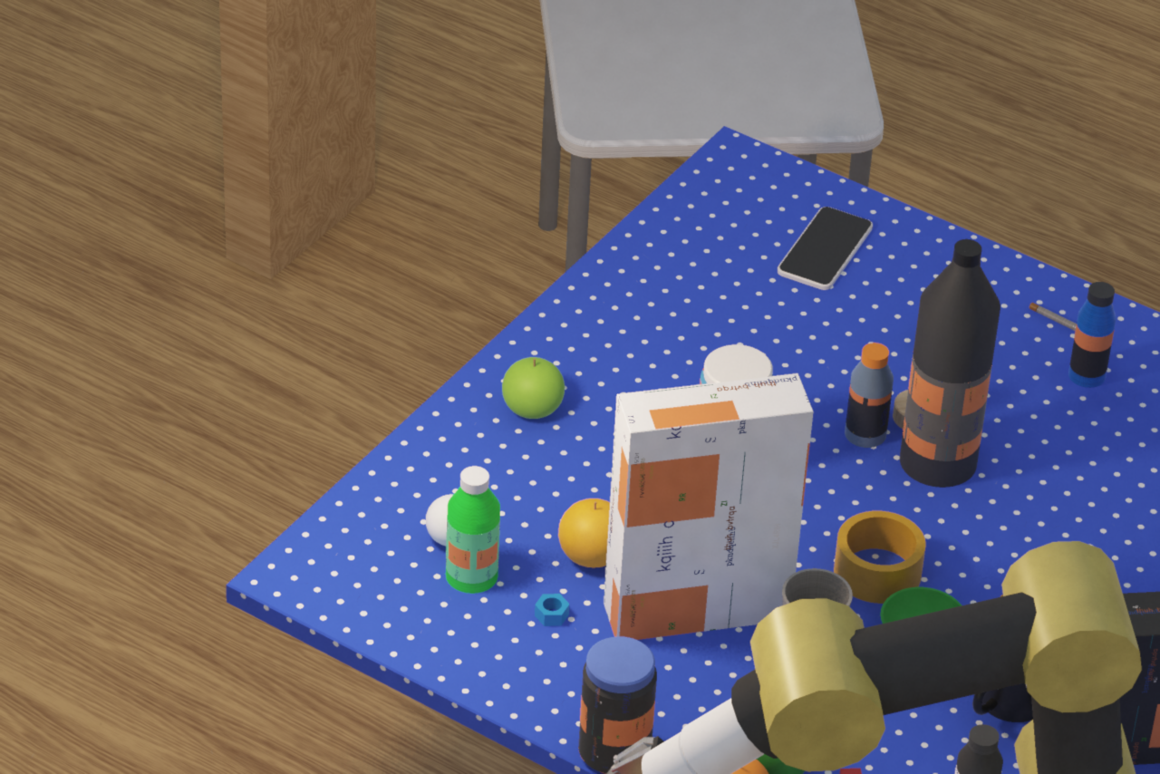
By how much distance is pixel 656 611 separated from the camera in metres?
4.02

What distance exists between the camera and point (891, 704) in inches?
137.78

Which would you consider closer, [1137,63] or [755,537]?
[755,537]

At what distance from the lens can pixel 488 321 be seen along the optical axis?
5449 millimetres

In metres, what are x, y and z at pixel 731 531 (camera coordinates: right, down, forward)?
(0.159, 0.152, 3.964)

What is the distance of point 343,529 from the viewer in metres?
4.15

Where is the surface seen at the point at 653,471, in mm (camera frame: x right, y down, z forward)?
(76, 87, 3882)

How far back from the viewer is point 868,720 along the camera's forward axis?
11.399 feet

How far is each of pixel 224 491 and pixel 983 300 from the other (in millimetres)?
1428

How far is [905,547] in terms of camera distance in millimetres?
4141

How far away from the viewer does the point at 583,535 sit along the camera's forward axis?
4077 mm

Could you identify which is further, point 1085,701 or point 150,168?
point 150,168

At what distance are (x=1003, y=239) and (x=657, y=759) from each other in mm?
2203

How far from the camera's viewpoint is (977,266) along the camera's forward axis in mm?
4077

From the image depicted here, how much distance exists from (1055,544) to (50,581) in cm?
185.9

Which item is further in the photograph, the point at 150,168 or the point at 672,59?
the point at 150,168

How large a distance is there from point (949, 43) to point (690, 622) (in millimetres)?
2175

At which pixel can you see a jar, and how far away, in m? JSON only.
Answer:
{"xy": [615, 700], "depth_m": 3.813}
